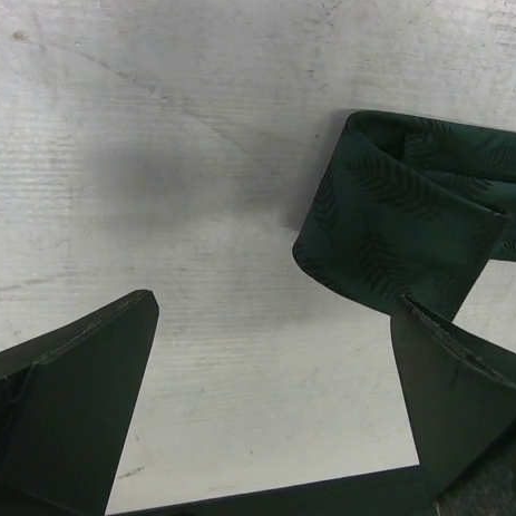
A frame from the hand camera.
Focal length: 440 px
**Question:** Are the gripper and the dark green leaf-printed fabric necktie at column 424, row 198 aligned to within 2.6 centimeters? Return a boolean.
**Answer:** False

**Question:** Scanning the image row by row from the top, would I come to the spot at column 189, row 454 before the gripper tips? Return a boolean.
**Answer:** False

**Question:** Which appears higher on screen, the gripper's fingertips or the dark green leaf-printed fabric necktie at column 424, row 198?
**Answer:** The dark green leaf-printed fabric necktie at column 424, row 198

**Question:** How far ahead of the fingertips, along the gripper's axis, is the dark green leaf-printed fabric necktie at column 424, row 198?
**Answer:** About 33 millimeters

